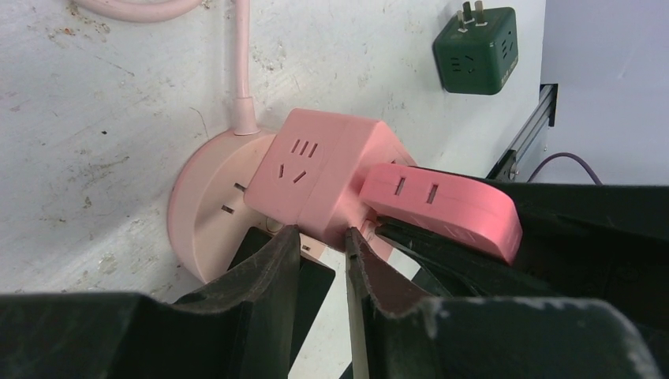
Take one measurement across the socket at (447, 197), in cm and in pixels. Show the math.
Physical size ~ 2.3 cm
Edges: (434, 232), (456, 175)
Size in the image = sqrt((456 - 434)**2 + (232 - 175)**2) = 61 px
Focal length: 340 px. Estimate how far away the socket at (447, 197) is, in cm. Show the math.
Distance from the camera = focal length * physical size / size in the image = 340 * 2.3 / 61 = 12.8 cm
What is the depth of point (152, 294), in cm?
18.4
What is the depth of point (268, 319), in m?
0.079
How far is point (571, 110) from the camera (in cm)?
65.7
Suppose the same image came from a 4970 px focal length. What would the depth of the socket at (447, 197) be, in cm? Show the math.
Distance from the camera = focal length * physical size / size in the image = 4970 * 2.3 / 61 = 187.4 cm
